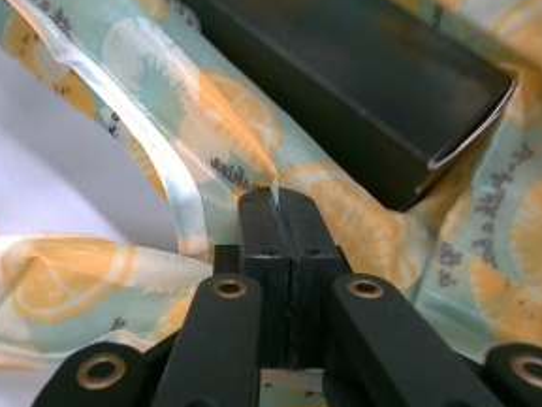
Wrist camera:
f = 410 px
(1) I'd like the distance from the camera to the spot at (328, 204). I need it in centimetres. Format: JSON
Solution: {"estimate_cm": 9.8}
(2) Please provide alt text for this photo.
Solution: Black gripper jaws are positioned over a fruit-patterned plastic-like material, with a dark box lying nearby.
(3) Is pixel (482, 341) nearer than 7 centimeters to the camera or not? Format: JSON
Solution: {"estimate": false}
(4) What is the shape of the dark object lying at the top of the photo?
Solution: It is an elongated rectangular box shape.
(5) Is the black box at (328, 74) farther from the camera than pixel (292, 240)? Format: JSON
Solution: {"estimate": true}
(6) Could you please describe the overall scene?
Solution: A black gripper with brass-coloured ringed joints extends into the view from the bottom, with its jaws close together at the centre. Around it lies a crumpled, shiny material in pale green and white, printed with orange slices and lettering. A dark rectangular box rests on the material, and a pale surface is visible on the left.
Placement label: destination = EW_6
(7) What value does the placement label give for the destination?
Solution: The destination given by the placement label is EW_6.
